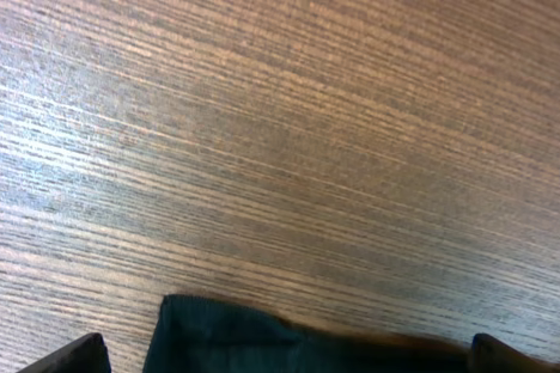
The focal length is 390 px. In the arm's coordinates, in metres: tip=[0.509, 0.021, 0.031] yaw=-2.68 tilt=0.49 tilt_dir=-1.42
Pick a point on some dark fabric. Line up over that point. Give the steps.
Dark fabric: at (244, 372)
Spot straight below the gripper: (269, 312)
Gap right in the image ≈ -0.008 m
Gap up in the image ≈ -0.021 m
Image right, in the arm's axes = (cos(yaw), sin(yaw)) = (cos(-2.68), sin(-2.68)) = (-0.895, -0.445)
Image up, in the arm's axes = (-sin(yaw), cos(yaw)) = (0.445, -0.895)
Move = gap right · image right + gap up · image up = -0.008 · (-0.895, -0.445) + (-0.021) · (0.445, -0.895) = (-0.002, 0.022) m
Goal = tip + move = (0.509, 0.021) + (-0.002, 0.022) = (0.507, 0.043) m
Length of the move = √((-0.002)² + 0.022²) = 0.022 m
Lined up before the move (within 0.02 m)? 0.022 ≥ 0.02, so no
